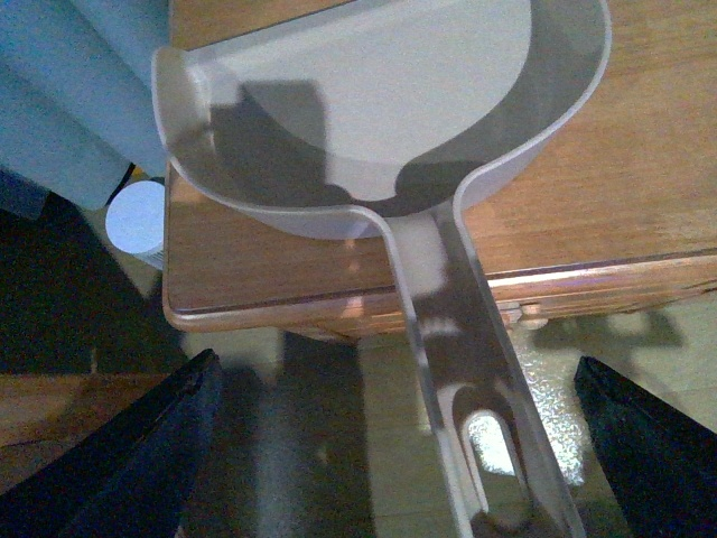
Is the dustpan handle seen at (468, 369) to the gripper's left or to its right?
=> right
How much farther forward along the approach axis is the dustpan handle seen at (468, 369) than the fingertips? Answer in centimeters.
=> about 3.0 cm
